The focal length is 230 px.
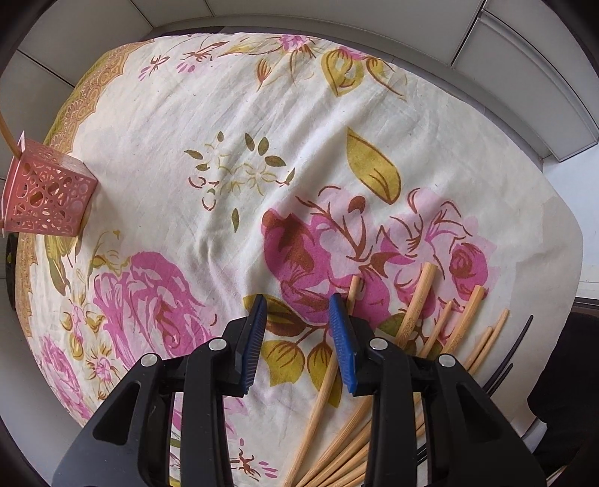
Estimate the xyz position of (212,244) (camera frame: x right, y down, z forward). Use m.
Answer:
(-0.054, 0.000, 0.137)

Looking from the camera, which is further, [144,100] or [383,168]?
[144,100]

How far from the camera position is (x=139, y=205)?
0.149 metres

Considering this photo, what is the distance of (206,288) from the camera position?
137 mm

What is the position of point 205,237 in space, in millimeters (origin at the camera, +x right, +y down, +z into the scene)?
(-60, -5, 138)

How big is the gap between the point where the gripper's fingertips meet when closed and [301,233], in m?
0.041

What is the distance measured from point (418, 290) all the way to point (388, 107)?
0.389 ft

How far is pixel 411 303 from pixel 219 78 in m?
0.216

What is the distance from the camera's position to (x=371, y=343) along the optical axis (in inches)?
3.08

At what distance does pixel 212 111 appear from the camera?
0.474 ft

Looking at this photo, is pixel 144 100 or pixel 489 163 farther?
pixel 144 100

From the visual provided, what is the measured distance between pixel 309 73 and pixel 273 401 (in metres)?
0.231

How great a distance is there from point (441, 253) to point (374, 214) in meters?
0.048

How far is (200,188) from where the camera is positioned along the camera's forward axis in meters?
0.142

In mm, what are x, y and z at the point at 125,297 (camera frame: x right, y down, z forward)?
(-142, 43, 147)

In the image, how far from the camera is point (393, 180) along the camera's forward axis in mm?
124

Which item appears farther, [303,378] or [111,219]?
[111,219]

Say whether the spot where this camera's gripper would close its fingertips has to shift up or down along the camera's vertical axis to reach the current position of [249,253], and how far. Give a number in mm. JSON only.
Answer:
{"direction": "up", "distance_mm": 30}

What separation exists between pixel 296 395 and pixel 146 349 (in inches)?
4.81

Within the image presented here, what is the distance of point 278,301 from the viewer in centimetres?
13.0

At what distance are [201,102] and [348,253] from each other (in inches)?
6.29

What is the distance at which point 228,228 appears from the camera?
0.137 m

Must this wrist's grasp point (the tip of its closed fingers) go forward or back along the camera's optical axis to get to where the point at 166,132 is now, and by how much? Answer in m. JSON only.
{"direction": "forward", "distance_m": 0.019}

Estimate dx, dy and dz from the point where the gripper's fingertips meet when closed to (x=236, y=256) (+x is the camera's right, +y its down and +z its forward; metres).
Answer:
(-0.038, -0.028, 0.004)

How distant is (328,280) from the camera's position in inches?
5.02
